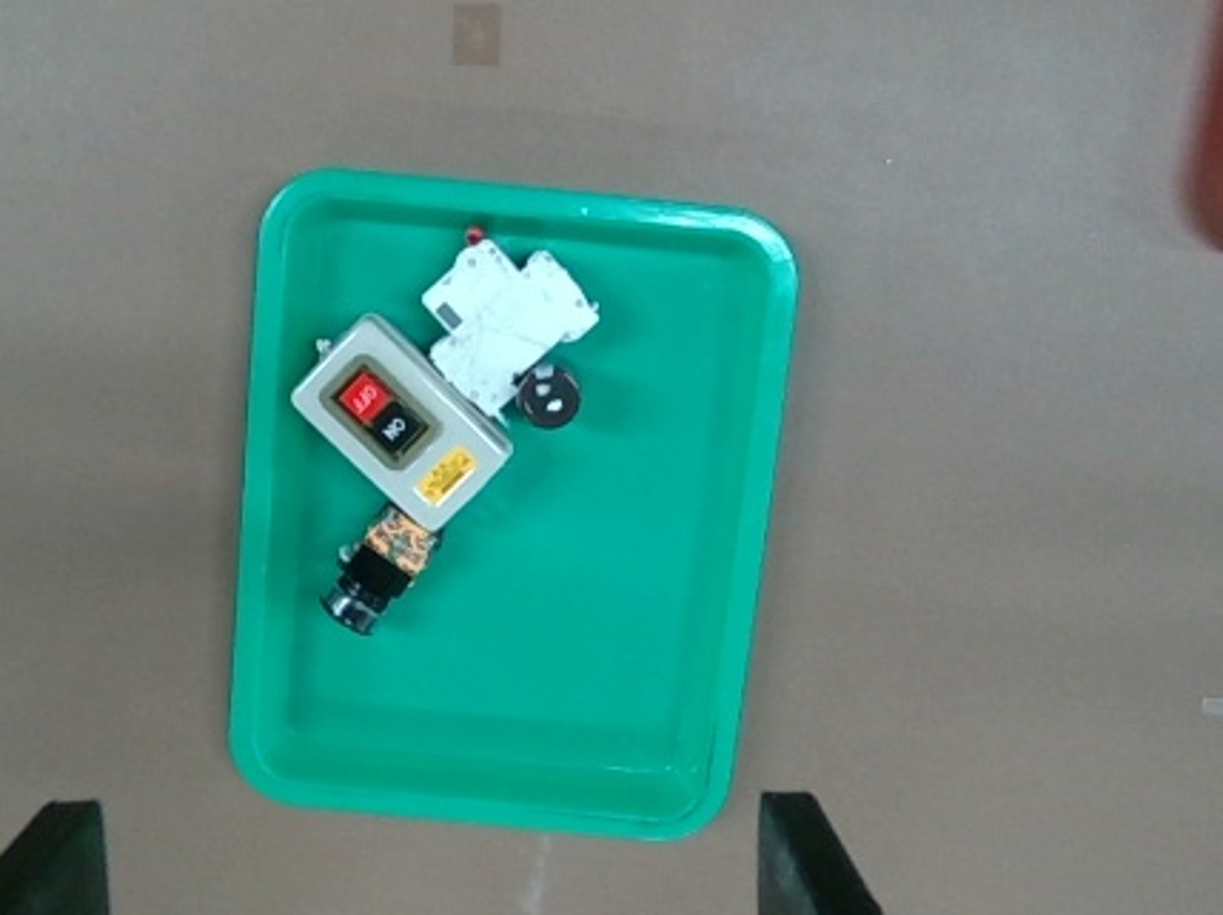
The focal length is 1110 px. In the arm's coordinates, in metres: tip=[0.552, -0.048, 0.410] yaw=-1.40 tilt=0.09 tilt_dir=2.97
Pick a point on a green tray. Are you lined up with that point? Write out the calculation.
Green tray: pixel (551, 685)
Going straight down, the gripper lands at: (510, 393)
Offset right in the image ≈ 0.018 m
Offset up in the image ≈ -0.165 m
Image right, in the arm's axes = (cos(yaw), sin(yaw)) = (cos(-1.40), sin(-1.40)) = (0.170, -0.985)
Image up, in the arm's axes = (-sin(yaw), cos(yaw)) = (0.985, 0.170)
Move = offset right × image right + offset up × image up = 0.018 × (0.170, -0.985) + (-0.165) × (0.985, 0.170) = (-0.159, -0.046) m
Target = tip + move = (0.552, -0.048) + (-0.159, -0.046) = (0.393, -0.094) m
Distance to move = √((-0.159)² + (-0.046)²) = 0.166 m
Lined up (within 0.02 m)? 0.166 ≥ 0.02, so no
